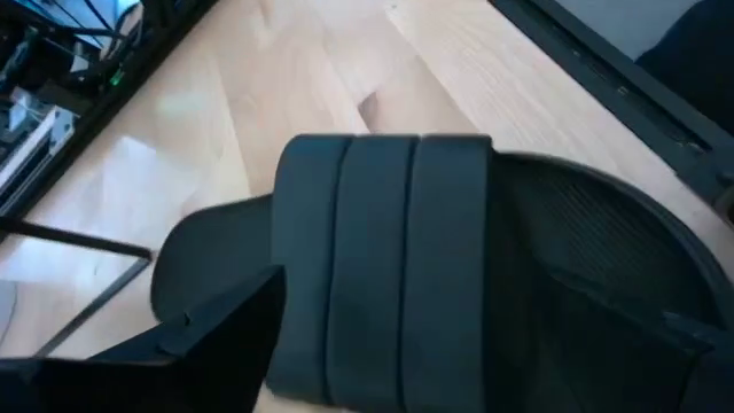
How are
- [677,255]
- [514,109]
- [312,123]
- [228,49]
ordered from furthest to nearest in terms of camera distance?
[228,49] → [312,123] → [514,109] → [677,255]

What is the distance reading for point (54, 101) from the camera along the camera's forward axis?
0.424 metres

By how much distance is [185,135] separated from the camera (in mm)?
369

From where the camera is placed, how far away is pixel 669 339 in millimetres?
63

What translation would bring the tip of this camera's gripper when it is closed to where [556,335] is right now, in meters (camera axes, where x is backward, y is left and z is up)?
(0.016, -0.037, -0.013)

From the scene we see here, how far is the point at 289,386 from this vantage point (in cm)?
13.9

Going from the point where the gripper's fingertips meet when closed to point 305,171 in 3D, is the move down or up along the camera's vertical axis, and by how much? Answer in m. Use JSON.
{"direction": "up", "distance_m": 0.035}

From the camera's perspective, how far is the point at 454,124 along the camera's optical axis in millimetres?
207

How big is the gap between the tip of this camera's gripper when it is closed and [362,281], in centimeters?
2.9

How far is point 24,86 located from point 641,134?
0.550 metres

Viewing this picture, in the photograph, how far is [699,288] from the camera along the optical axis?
0.106 metres

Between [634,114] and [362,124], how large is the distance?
0.148 m

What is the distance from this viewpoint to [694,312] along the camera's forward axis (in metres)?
0.106

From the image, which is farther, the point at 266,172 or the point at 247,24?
the point at 247,24

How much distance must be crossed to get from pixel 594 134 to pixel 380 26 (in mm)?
174

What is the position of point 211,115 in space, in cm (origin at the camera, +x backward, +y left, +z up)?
(-35.7, 15.3, 9.1)

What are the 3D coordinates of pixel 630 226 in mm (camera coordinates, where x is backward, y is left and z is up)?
(-119, -84, -5)

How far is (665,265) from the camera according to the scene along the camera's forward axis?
112mm

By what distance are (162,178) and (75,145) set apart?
22.7 centimetres

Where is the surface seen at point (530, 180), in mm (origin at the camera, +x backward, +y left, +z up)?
(-139, -60, 11)

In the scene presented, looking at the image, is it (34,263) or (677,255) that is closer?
(677,255)

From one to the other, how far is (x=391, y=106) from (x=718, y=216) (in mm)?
168

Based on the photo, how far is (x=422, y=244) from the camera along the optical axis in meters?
0.130

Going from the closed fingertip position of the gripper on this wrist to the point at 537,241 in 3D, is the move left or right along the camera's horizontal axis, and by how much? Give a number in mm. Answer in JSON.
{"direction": "right", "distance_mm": 50}

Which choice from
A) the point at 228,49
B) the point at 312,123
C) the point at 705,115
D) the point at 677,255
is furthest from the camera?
the point at 228,49

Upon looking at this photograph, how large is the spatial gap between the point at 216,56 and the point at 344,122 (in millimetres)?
231

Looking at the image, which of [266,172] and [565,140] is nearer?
[565,140]
